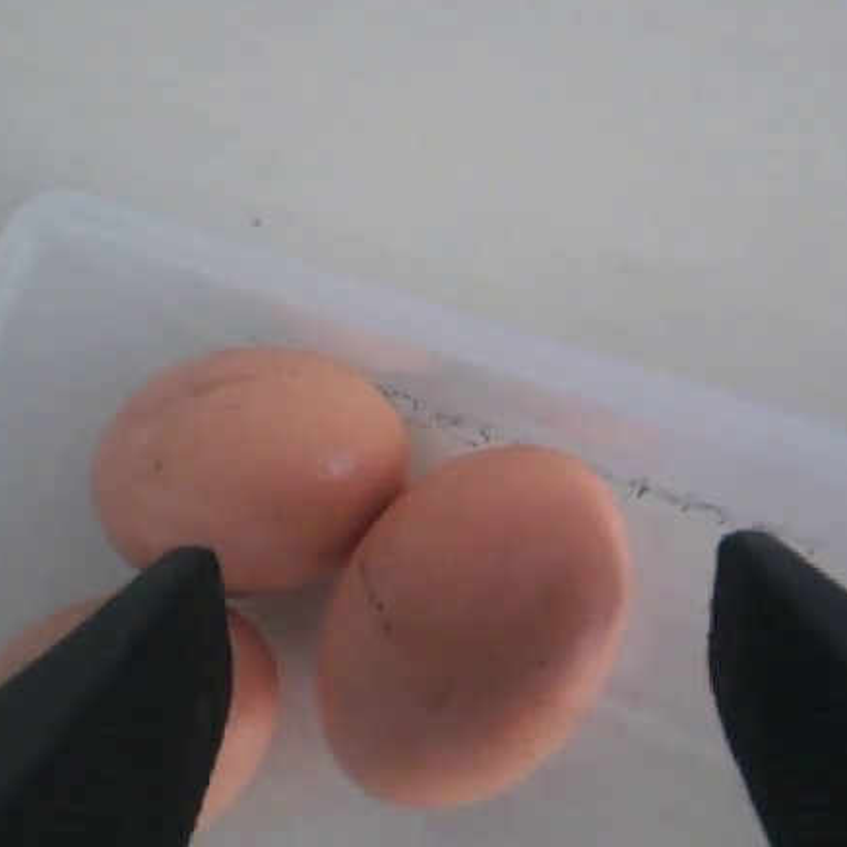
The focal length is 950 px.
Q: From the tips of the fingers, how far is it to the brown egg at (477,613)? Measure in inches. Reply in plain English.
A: From the end effector fingertips to the brown egg at (477,613) it is 0.6 inches.
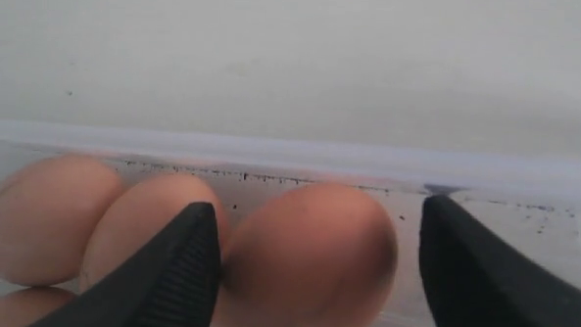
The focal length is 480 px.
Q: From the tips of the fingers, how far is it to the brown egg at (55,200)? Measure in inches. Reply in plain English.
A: From the end effector fingertips to the brown egg at (55,200) it is 3.5 inches.
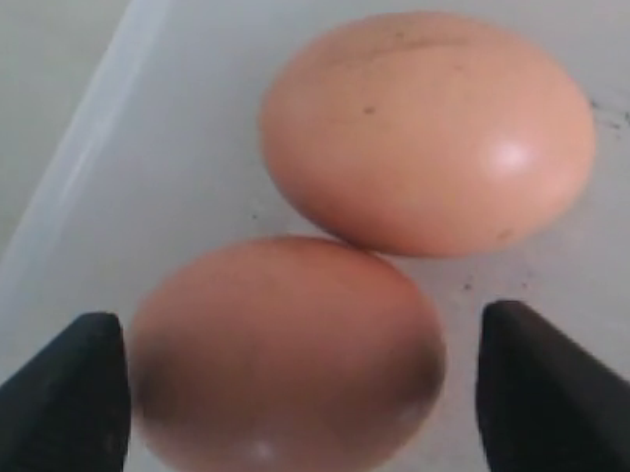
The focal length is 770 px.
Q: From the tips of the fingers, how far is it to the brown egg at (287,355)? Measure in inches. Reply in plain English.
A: From the end effector fingertips to the brown egg at (287,355) it is 0.2 inches.
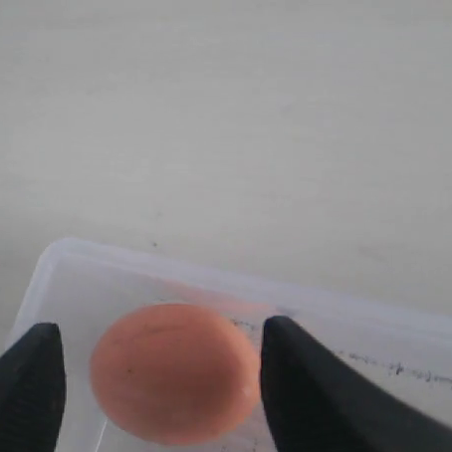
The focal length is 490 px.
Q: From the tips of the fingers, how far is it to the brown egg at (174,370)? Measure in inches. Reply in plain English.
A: From the end effector fingertips to the brown egg at (174,370) it is 1.0 inches.
